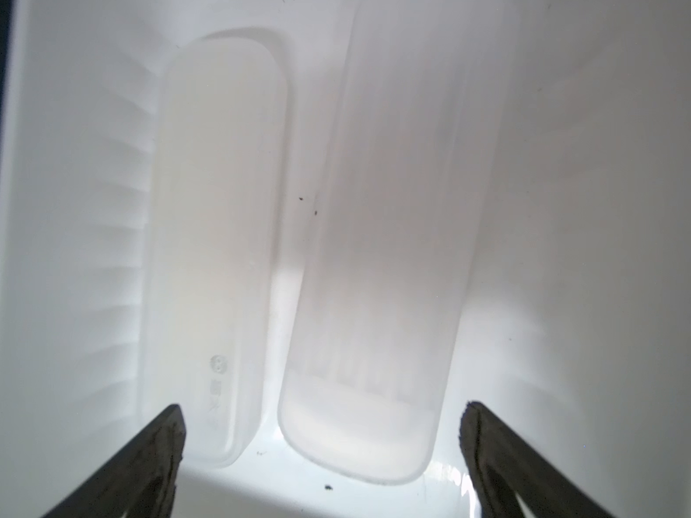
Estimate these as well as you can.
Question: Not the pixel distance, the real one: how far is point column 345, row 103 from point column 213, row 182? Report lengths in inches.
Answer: approx. 3 inches

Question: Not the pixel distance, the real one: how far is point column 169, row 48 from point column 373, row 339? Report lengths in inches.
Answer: approx. 7 inches

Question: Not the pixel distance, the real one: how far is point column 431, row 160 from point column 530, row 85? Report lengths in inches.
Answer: approx. 2 inches

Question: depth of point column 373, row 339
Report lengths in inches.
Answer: approx. 6 inches

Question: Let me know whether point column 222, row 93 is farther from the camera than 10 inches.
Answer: nope

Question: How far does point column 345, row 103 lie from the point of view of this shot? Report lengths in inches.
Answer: approx. 6 inches

